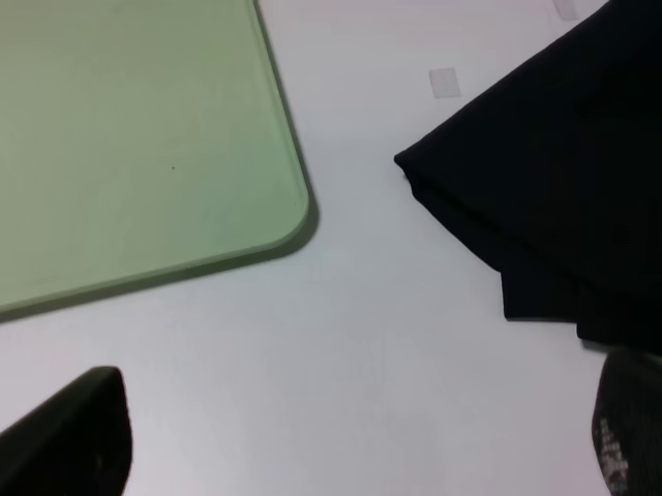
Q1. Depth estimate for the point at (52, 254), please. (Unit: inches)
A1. 15.2 inches.

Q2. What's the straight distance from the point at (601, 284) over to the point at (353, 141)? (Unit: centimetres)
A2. 18.3 centimetres.

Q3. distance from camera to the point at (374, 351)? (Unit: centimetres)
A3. 35.5 centimetres.

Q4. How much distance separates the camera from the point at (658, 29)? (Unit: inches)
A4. 17.5 inches.

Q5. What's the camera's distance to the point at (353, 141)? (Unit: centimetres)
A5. 43.5 centimetres.

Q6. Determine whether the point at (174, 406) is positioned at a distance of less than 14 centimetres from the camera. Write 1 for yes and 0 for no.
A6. 0

